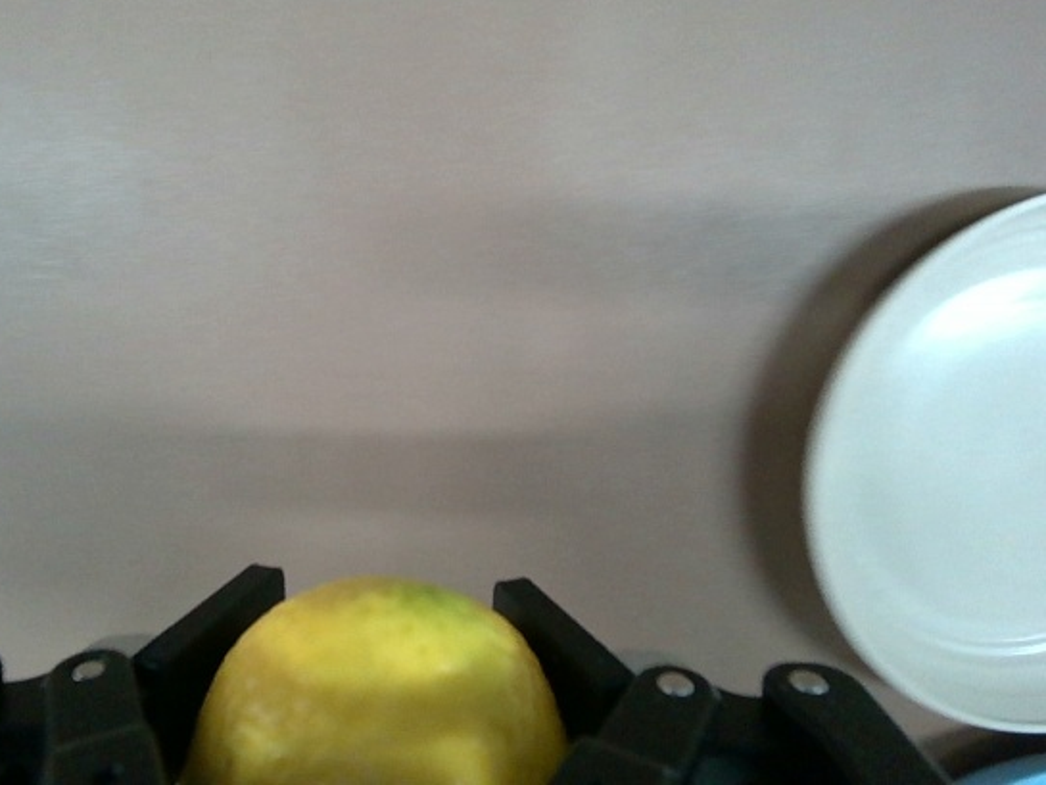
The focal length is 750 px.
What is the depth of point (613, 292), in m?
0.260
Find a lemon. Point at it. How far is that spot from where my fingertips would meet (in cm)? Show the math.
Where the fingertips would meet: pixel (391, 613), depth: about 16.4 cm
Lemon: pixel (375, 689), depth: about 10.4 cm
Ahead = object depth - fingertip depth = 10.4 - 16.4 = -6.0 cm
Right of the fingertips: about 0.2 cm
Down from the fingertips: about -1.2 cm
Total distance = sqrt(ahead^2 + right^2 + down^2) = sqrt((-6.0)^2 + 0.2^2 + (-1.2)^2) = 6.1 cm
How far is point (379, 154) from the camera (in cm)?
24.7
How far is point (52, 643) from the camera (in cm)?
26.5
